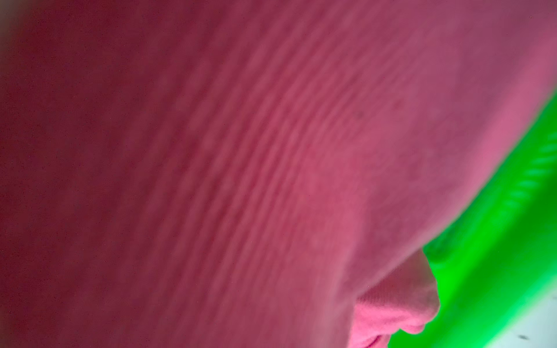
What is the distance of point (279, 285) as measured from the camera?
63mm

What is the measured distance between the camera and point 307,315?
0.07 meters

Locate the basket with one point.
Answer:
(497, 241)

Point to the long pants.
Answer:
(241, 150)

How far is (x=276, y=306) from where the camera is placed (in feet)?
0.20
